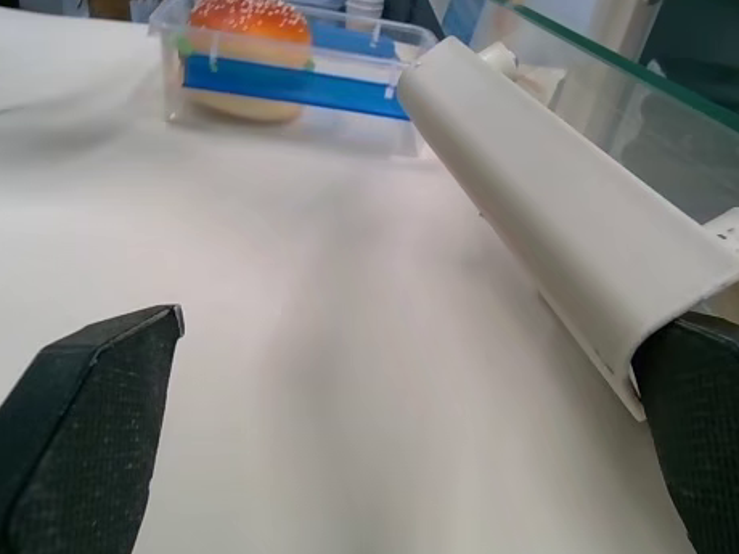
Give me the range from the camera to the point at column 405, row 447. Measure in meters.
approx. 0.225 metres
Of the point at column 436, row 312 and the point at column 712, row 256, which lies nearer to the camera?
the point at column 712, row 256
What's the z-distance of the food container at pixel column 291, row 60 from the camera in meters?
approx. 0.412 metres
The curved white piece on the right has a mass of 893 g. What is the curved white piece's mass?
The curved white piece has a mass of 893 g.
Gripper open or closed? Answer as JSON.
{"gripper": "open"}
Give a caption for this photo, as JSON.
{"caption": "A robot gripper over a white table, with a curved white piece at the right and a burger in a clear plastic box behind"}
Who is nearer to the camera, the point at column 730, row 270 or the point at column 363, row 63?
the point at column 730, row 270
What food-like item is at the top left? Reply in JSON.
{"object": "burger with a sesame seed bun"}
